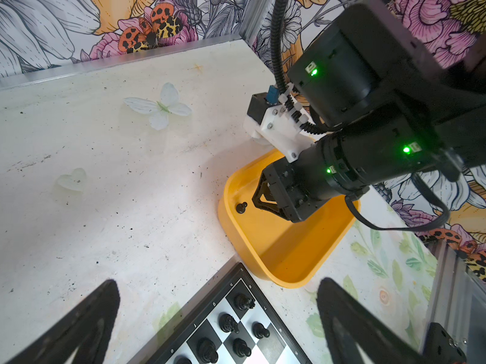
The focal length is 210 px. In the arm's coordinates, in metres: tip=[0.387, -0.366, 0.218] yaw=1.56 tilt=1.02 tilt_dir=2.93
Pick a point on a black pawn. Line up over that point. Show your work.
Black pawn: at (241, 349)
Going straight down, the gripper lands at: (168, 299)
Gap right in the picture ≈ 0.091 m
Gap up in the picture ≈ -0.049 m
Picture right, in the arm's axes = (cos(yaw), sin(yaw)) = (cos(1.56), sin(1.56)) = (0.011, 1.000)
Picture up, in the arm's axes = (-sin(yaw), cos(yaw)) = (-1.000, 0.011)
Move = gap right × picture right + gap up × picture up = 0.091 × (0.011, 1.000) + (-0.049) × (-1.000, 0.011) = (0.050, 0.090) m
New position = tip + move = (0.387, -0.366) + (0.050, 0.090) = (0.437, -0.276) m
Length of the move = √(0.050² + 0.090²) = 0.103 m
Lined up to begin with (within 0.02 m)? 0.103 ≥ 0.02, so no
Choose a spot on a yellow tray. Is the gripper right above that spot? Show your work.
Yellow tray: at (282, 249)
Going straight down, the gripper lands at: (168, 299)
Gap right in the picture ≈ 0.178 m
Gap up in the picture ≈ 0.067 m
Picture right, in the arm's axes = (cos(yaw), sin(yaw)) = (cos(1.56), sin(1.56)) = (0.011, 1.000)
Picture up, in the arm's axes = (-sin(yaw), cos(yaw)) = (-1.000, 0.011)
Move = gap right × picture right + gap up × picture up = 0.178 × (0.011, 1.000) + 0.067 × (-1.000, 0.011) = (-0.065, 0.179) m
New position = tip + move = (0.387, -0.366) + (-0.065, 0.179) = (0.322, -0.187) m
Length of the move = √((-0.065)² + 0.179²) = 0.190 m
Lined up (within 0.02 m)? 0.190 ≥ 0.02, so no
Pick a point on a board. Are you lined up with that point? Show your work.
Board: at (276, 349)
Going straight down, the gripper lands at: (168, 299)
Gap right in the picture ≈ 0.142 m
Gap up in the picture ≈ -0.052 m
Picture right, in the arm's axes = (cos(yaw), sin(yaw)) = (cos(1.56), sin(1.56)) = (0.011, 1.000)
Picture up, in the arm's axes = (-sin(yaw), cos(yaw)) = (-1.000, 0.011)
Move = gap right × picture right + gap up × picture up = 0.142 × (0.011, 1.000) + (-0.052) × (-1.000, 0.011) = (0.054, 0.141) m
New position = tip + move = (0.387, -0.366) + (0.054, 0.141) = (0.441, -0.225) m
Length of the move = √(0.054² + 0.141²) = 0.151 m
Lined up (within 0.02 m)? 0.151 ≥ 0.02, so no
